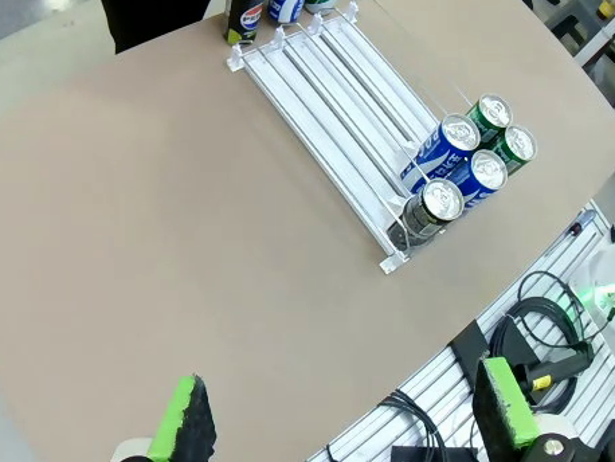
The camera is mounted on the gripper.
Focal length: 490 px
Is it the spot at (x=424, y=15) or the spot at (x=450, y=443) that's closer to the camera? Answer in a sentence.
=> Between the spot at (x=424, y=15) and the spot at (x=450, y=443), the one closer to the camera is the spot at (x=450, y=443).
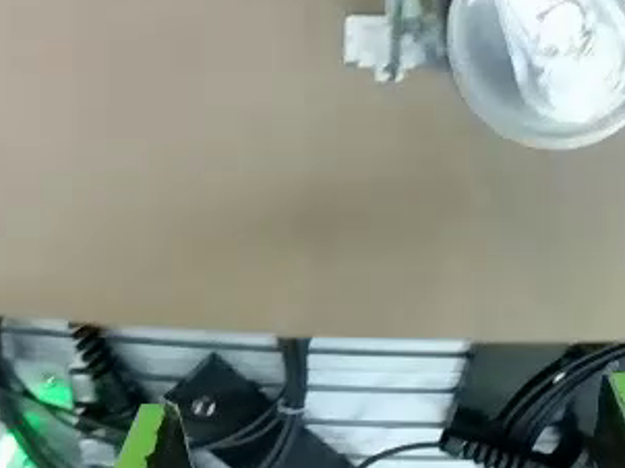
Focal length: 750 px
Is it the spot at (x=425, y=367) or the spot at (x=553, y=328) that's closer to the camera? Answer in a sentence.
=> Between the spot at (x=425, y=367) and the spot at (x=553, y=328), the one closer to the camera is the spot at (x=553, y=328).
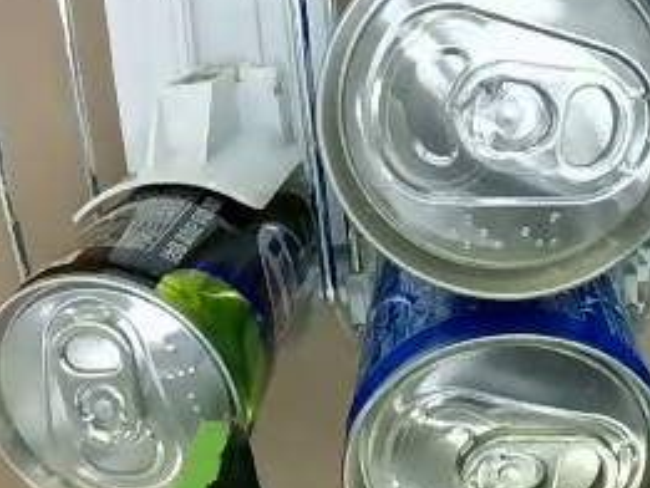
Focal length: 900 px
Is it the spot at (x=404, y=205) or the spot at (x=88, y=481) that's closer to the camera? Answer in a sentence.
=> Between the spot at (x=404, y=205) and the spot at (x=88, y=481), the one closer to the camera is the spot at (x=404, y=205).
